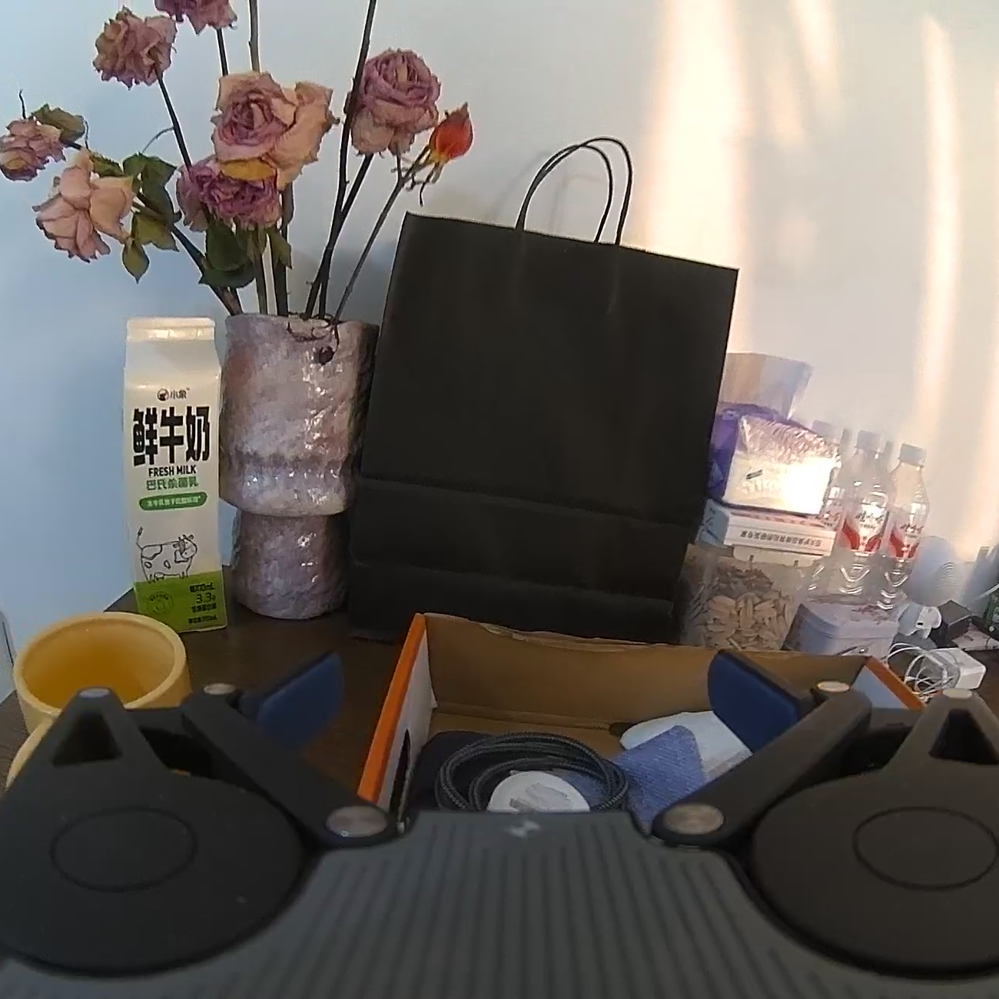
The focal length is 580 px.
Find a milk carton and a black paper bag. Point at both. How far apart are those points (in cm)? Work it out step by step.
Milk carton: pixel (170, 355), depth ≈ 33.3 cm
Black paper bag: pixel (532, 483), depth ≈ 42.3 cm
Difference across the image ≈ 26.8 cm
Depth difference = 42.3 - 33.3 = 9.0 cm
Straight-line distance = sqrt(difference across the image^2 + depth difference^2) = sqrt(26.8^2 + 9.0^2) = 28.3 cm
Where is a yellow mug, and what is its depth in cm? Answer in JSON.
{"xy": [127, 653], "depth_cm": 25.2}
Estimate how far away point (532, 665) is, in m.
0.352
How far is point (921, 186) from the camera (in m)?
0.470
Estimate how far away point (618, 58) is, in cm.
42.5
